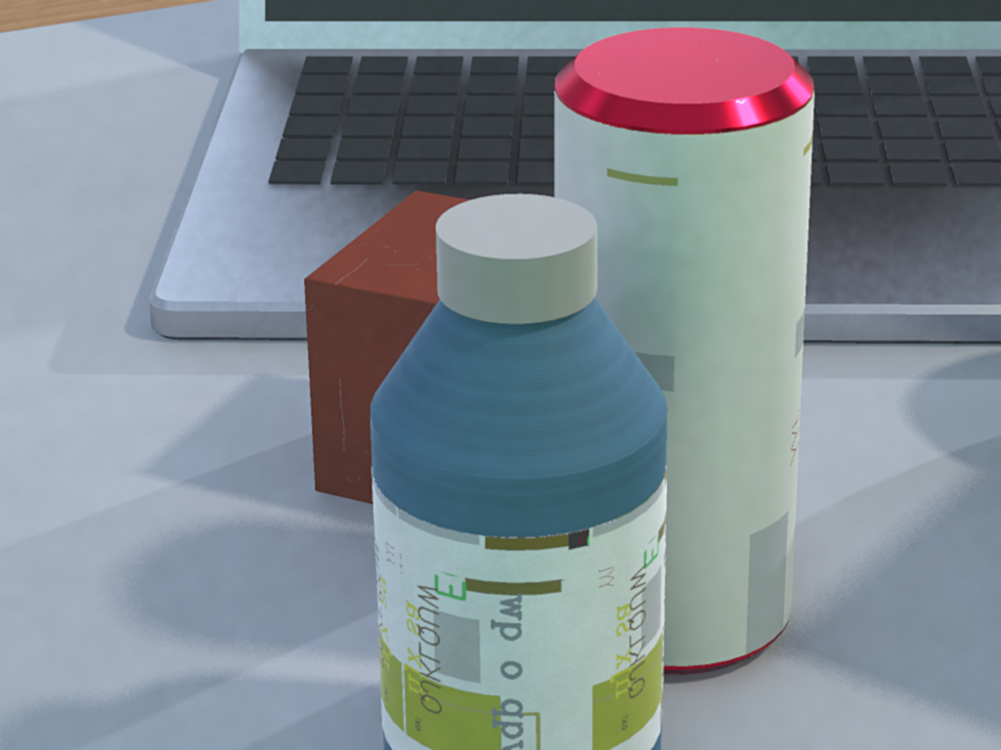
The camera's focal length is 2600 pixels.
line length the bottle seen at (519, 500) to the can seen at (705, 300): 3 inches.
the spot at (747, 558) depth beyond the bottle seen at (519, 500): 3 inches.
the spot at (548, 550) observed depth: 19 inches.
camera depth of the can seen at (705, 300): 21 inches.
straight-line distance the spot at (601, 125) to the spot at (747, 520): 4 inches.
the spot at (601, 125) depth from viewpoint: 20 inches.
